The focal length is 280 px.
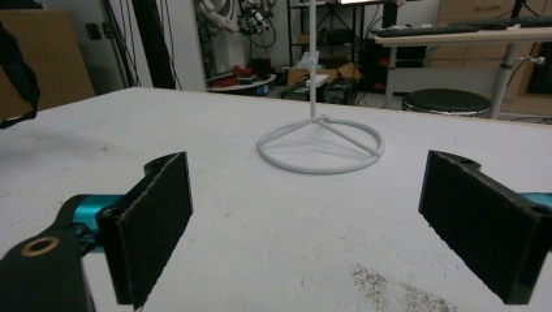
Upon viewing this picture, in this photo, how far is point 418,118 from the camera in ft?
1.177

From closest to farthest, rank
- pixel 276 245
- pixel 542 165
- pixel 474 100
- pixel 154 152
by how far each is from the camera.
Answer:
pixel 276 245 < pixel 542 165 < pixel 154 152 < pixel 474 100

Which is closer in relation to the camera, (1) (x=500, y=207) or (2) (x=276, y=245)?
(1) (x=500, y=207)

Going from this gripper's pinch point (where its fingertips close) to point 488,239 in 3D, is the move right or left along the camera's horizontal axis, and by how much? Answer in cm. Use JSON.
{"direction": "right", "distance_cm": 4.6}

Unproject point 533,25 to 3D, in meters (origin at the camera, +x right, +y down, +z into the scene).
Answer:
(1.158, -0.587, 1.269)

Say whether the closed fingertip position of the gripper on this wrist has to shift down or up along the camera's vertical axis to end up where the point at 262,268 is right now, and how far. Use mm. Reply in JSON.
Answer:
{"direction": "down", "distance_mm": 59}

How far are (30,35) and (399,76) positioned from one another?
1905 millimetres

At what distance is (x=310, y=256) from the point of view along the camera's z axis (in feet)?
0.558

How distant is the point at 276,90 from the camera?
2.585 m

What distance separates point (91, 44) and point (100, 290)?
1938 mm

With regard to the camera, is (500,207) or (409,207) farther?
(409,207)

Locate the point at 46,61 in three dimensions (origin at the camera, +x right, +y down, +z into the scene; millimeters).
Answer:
(-1118, -459, 1369)

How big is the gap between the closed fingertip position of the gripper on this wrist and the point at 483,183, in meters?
0.060

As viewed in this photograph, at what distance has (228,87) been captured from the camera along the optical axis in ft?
7.691

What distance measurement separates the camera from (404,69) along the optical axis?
1.653 m

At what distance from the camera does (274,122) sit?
38.4cm

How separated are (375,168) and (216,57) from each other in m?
2.640

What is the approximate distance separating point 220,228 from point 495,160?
9.76 inches

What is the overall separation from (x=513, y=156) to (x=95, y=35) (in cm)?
196.7

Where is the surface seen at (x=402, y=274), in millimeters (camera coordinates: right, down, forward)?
(70, 65, 154)

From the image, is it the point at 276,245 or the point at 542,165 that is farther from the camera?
the point at 542,165

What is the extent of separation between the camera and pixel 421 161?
0.858 ft

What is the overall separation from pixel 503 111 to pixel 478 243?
2542 mm

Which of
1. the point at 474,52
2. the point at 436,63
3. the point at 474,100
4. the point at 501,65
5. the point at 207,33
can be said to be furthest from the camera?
the point at 207,33

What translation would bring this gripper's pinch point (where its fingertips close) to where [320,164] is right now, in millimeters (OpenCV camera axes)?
(35, 2, 159)

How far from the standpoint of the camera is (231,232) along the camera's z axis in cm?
19.4

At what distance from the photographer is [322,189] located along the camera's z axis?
0.767ft
